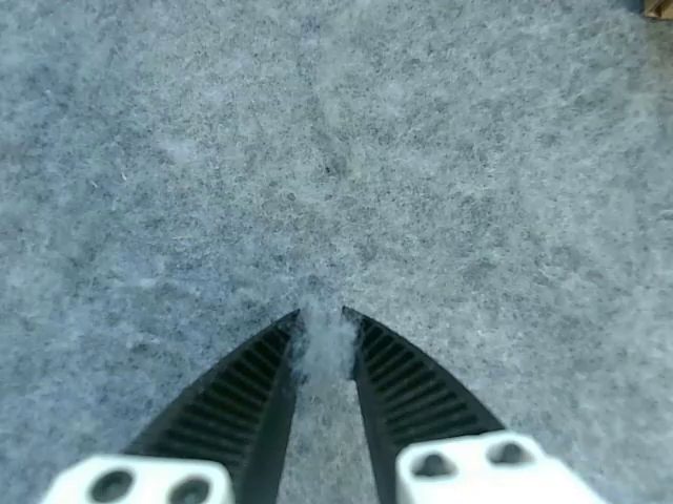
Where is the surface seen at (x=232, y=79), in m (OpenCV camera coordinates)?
(-0.032, -0.054, 0.148)

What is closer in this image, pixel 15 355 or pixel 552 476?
pixel 552 476

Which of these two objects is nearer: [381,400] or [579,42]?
[381,400]

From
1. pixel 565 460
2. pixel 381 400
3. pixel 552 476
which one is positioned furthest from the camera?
pixel 565 460

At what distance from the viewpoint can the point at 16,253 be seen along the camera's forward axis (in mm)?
145

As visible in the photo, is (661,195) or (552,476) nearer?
(552,476)

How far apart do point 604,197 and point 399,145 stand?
2.39 inches

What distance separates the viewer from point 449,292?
0.449 feet

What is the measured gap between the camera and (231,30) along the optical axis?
0.493ft

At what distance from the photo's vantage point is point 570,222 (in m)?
0.137

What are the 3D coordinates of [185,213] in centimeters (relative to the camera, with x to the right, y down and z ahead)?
(-4.5, -1.1, 14.4)

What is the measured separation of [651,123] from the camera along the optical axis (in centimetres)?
13.9

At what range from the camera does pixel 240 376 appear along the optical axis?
4.10 inches

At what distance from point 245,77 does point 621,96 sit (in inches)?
4.46

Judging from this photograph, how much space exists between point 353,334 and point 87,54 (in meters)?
0.122

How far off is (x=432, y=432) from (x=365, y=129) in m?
0.091

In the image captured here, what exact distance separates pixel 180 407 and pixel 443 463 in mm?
49

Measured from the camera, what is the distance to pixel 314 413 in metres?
0.135

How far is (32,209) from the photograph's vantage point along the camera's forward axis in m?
0.147

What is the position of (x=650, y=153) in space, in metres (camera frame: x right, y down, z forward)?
(0.091, -0.028, 0.138)

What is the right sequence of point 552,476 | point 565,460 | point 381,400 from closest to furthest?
1. point 552,476
2. point 381,400
3. point 565,460

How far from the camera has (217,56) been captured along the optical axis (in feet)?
0.490

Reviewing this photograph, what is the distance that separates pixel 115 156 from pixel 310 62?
2.64 inches
